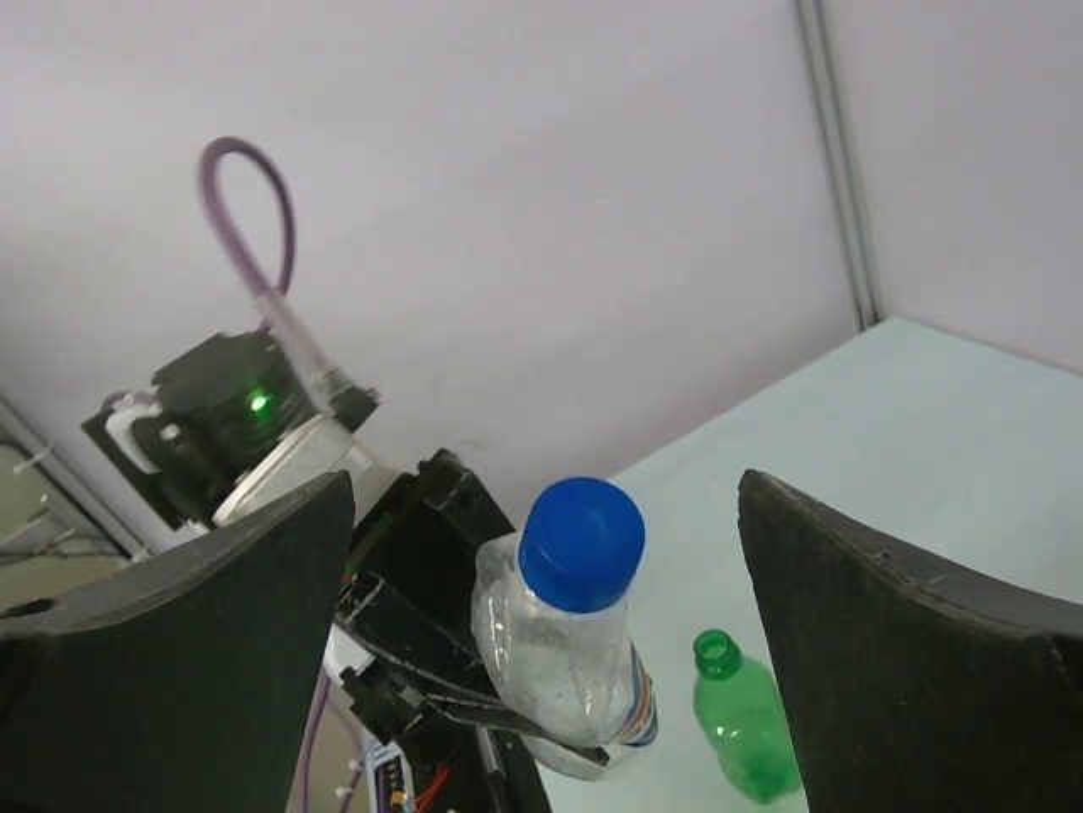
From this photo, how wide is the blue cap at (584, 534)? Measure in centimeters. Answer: Just about 2.8 cm.
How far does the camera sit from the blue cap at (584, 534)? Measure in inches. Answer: Somewhere near 6.1 in.
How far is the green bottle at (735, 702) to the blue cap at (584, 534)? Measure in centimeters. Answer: Roughly 34.7 cm in a straight line.
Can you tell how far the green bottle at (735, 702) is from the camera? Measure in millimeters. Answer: That's 438 mm.
